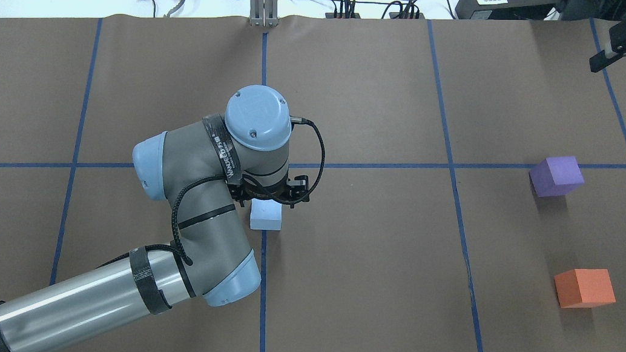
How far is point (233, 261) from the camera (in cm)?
50.2
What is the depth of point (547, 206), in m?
0.870
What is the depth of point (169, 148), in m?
0.491
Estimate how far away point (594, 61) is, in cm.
54.7
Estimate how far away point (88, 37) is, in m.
1.017
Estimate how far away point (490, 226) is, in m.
0.856
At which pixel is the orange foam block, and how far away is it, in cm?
(576, 288), 76.1 cm
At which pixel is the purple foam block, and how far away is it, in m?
(559, 176), 0.829 m
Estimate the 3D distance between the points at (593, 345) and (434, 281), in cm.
30.3
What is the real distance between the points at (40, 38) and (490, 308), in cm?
116.1
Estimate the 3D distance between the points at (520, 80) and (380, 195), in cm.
45.7
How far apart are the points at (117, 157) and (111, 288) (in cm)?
49.5
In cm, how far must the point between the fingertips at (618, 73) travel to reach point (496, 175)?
34.3
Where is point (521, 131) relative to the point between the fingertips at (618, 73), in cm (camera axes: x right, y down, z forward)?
8.1, 0.7, 36.2
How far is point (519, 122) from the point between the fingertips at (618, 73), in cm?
38.0
